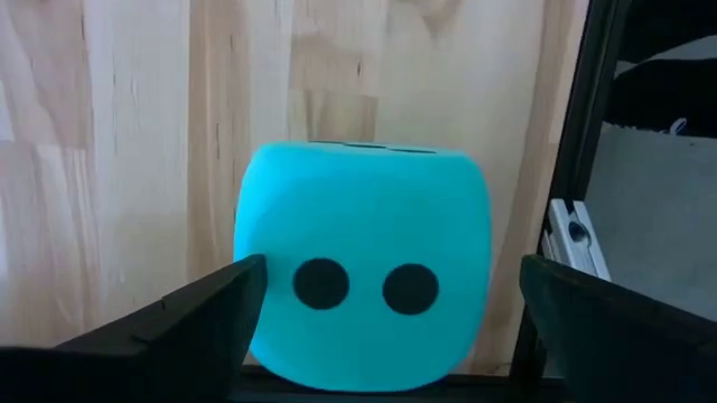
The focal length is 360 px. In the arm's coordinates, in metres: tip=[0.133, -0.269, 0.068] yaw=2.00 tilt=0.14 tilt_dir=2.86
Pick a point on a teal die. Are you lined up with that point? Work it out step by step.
Teal die: pixel (364, 213)
Going straight down, the gripper lands at: (395, 267)
Offset right in the picture ≈ -0.010 m
Offset up in the picture ≈ 0.018 m
Picture right, in the arm's axes = (cos(yaw), sin(yaw)) = (cos(2.00), sin(2.00)) = (-0.416, 0.909)
Picture up, in the arm's axes = (-sin(yaw), cos(yaw)) = (-0.909, -0.416)
Move = offset right · picture right + offset up · picture up = -0.010 · (-0.416, 0.909) + 0.018 · (-0.909, -0.416) = (-0.012, -0.017) m
Target = tip + move = (0.133, -0.269) + (-0.012, -0.017) = (0.121, -0.286) m
Length of the move = √((-0.012)² + (-0.017)²) = 0.021 m
Lined up (within 0.02 m)? 0.021 ≥ 0.02, so no
